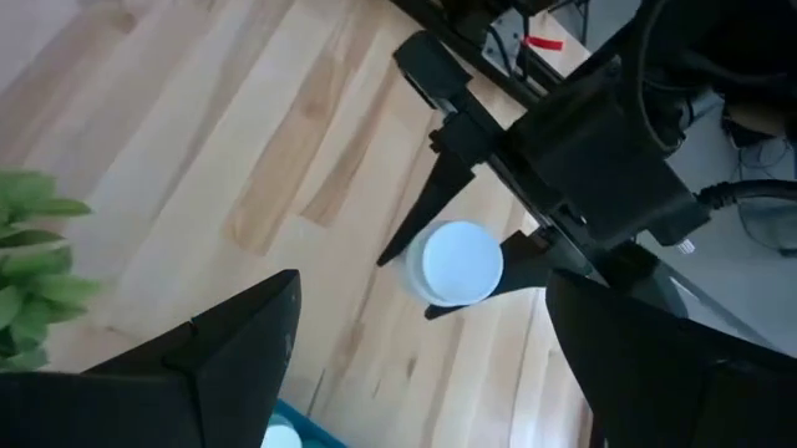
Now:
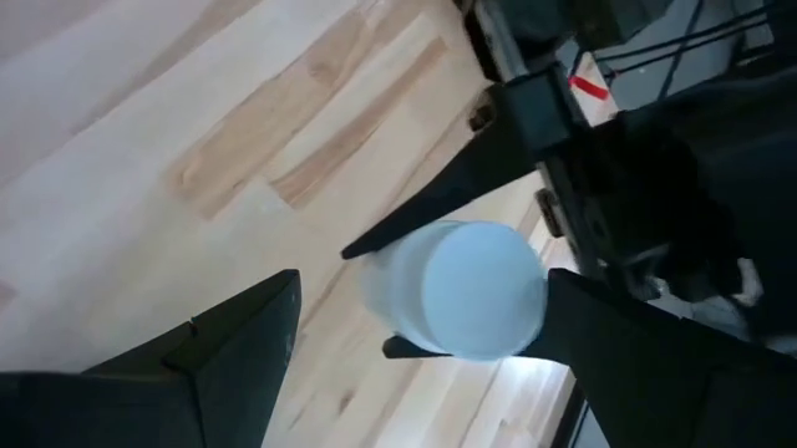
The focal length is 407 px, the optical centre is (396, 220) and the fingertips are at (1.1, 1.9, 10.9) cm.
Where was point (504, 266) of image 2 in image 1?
[473, 246]
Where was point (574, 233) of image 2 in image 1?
[525, 194]
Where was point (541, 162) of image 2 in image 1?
[485, 162]
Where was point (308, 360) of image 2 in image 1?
[370, 342]
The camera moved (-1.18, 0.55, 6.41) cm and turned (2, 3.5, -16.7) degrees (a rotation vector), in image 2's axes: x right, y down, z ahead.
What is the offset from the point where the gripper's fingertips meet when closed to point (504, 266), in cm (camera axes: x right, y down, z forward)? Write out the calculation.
Match in image 1: (473, 246)
Lens distortion: small
With the camera's turn undone = (473, 246) rotated by (-2, -3.5, 16.7) degrees = (435, 277)
Disparity in x = 435 - 504 = -69 px
Pixels from centre = 435 - 396 = 39 px
Depth = (focal length * move right - pixels from centre * move ahead) / disparity = (407 * (-1.18) - 39 * 6.41) / (-69) = (-480.26 - 249.99) / (-69) = -730.25 / (-69) = 10.6 cm
Right of the camera = (x - centre x) * depth / focal length = (504 - 396) * 10.6 / 407 = 2.8 cm
Down from the camera = (y - centre y) * depth / focal length = (266 - 220) * 10.6 / 407 = 1.2 cm
Offset = (right, down, depth) - fingertips = (2.8, 1.2, 10.6) - (1.1, 1.9, 10.9) = (1.7, -0.7, -0.3) cm
Between the fingers? yes
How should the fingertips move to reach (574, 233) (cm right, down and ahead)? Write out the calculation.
Match in image 1: (525, 194)
Lens distortion: small
With the camera's turn undone = (525, 194) rotated by (-2, -3.5, 16.7) degrees = (498, 242)
Disparity in x = 498 - 574 = -76 px
Pixels from centre = 498 - 396 = 102 px
Depth = (focal length * move right - pixels from centre * move ahead) / disparity = (407 * (-1.18) - 102 * 6.41) / (-76) = (-480.26 - 653.82) / (-76) = -1134.08 / (-76) = 14.9 cm
Right of the camera = (x - centre x) * depth / focal length = (574 - 396) * 14.9 / 407 = 6.5 cm
Down from the camera = (y - centre y) * depth / focal length = (233 - 220) * 14.9 / 407 = 0.5 cm
Offset = (right, down, depth) - fingertips = (6.5, 0.5, 14.9) - (1.1, 1.9, 10.9) = (5.4, -1.4, 4.0) cm
Between the fingers? no
